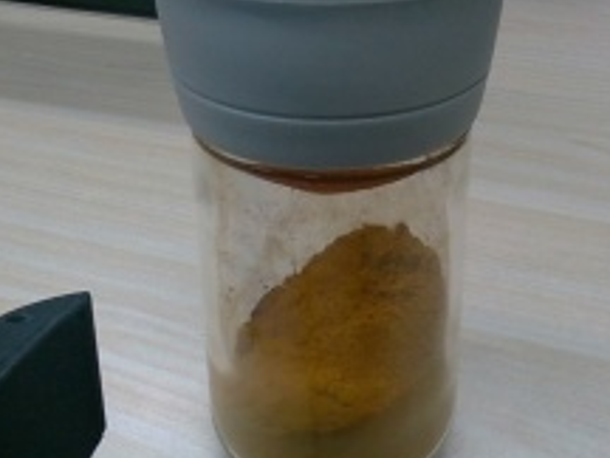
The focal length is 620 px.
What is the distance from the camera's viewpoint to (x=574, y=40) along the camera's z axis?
1.370 ft

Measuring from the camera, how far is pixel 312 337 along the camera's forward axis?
0.391 feet

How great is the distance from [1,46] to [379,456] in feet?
1.341

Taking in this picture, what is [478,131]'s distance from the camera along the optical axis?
12.33 inches

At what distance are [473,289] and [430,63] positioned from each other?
14.2cm

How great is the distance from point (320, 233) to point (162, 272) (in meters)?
0.137

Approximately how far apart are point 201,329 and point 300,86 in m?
0.133

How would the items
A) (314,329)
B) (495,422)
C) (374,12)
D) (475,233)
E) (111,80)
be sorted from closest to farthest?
(374,12) < (314,329) < (495,422) < (475,233) < (111,80)

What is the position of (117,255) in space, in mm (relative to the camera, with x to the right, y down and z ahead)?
(-72, 11, 239)

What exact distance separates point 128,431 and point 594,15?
0.450m

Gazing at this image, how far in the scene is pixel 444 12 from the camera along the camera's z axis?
83 millimetres

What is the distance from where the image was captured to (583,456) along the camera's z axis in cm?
15.8

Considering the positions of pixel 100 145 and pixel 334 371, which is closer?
pixel 334 371

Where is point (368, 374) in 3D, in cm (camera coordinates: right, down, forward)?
(1.3, 3.0, 12.4)

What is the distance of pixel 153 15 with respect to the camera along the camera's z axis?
18.66 inches

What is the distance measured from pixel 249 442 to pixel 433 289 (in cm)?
5.8

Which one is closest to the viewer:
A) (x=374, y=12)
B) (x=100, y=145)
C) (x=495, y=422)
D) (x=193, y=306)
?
(x=374, y=12)

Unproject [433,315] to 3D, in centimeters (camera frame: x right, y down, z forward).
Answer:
(2.7, 1.8, 12.7)

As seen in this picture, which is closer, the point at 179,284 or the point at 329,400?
the point at 329,400

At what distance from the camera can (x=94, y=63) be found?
1.317 feet

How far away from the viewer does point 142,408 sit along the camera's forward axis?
17.9 cm

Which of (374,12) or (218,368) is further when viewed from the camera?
(218,368)

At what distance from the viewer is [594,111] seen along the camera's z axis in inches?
12.96
